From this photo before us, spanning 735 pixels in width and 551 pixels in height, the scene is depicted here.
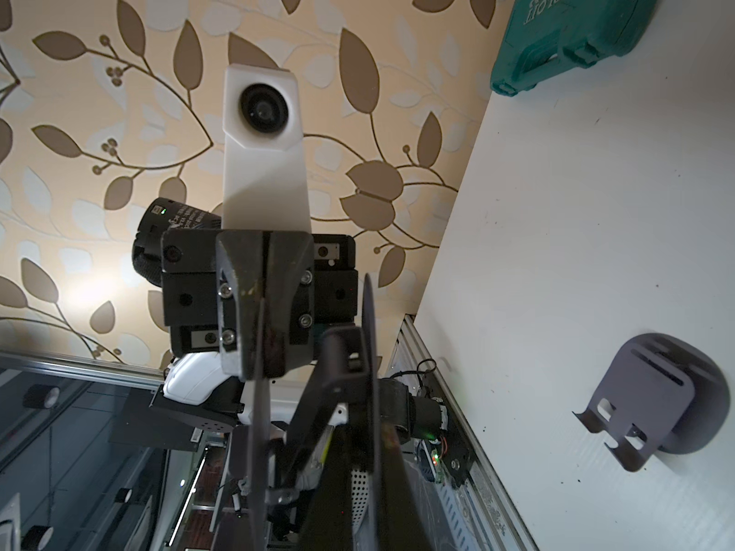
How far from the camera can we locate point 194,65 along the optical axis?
2.026 feet

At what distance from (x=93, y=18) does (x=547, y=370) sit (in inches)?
37.10

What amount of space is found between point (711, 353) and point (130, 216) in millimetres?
927

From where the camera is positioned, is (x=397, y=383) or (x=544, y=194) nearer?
(x=544, y=194)

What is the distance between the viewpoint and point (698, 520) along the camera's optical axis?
0.219 meters

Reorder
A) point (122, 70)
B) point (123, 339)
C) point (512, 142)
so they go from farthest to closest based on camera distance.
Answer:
point (123, 339) > point (122, 70) > point (512, 142)

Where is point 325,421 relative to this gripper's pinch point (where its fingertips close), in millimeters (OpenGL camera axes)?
(-14, 4, -7)

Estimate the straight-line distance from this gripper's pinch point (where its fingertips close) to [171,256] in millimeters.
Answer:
146

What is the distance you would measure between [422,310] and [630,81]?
525 millimetres

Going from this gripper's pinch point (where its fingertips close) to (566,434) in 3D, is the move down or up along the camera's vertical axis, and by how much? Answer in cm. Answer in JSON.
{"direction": "down", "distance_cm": 10.7}

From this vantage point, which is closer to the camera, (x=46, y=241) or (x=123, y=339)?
(x=46, y=241)

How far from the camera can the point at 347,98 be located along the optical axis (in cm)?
67.2

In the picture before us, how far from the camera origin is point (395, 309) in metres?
0.851

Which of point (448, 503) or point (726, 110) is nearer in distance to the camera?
point (726, 110)

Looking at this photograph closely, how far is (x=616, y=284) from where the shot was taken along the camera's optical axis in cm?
30.7

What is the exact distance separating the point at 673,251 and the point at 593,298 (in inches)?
3.09

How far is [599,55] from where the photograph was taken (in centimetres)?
36.4

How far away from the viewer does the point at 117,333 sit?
769 mm

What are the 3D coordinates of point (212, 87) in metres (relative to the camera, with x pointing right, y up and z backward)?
(-0.323, 0.365, -0.633)

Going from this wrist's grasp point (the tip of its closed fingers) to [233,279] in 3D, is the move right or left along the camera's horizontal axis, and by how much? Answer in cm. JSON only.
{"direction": "left", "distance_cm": 6.3}

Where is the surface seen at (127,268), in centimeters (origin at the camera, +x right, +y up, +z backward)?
(-56.6, 1.5, -72.4)

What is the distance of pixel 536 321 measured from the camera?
1.309ft

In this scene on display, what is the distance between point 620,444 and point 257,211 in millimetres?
334

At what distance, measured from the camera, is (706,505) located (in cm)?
21.7

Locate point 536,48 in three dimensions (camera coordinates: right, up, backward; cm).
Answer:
(24.5, 30.8, -44.5)

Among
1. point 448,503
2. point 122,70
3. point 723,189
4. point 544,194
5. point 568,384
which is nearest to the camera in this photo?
point 723,189

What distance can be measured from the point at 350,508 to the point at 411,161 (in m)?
0.735
